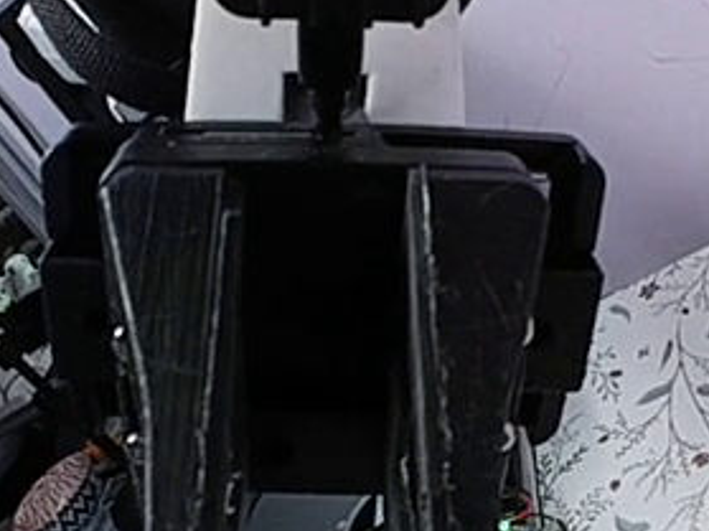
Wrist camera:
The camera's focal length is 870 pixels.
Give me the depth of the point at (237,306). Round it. That's 0.11 metres.
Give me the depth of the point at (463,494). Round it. That's 0.10 metres.
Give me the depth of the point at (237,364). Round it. That's 0.11 metres.
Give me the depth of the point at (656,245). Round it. That's 0.72 metres.
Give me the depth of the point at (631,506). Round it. That's 0.48 metres.
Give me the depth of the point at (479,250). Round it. That's 0.12 metres.
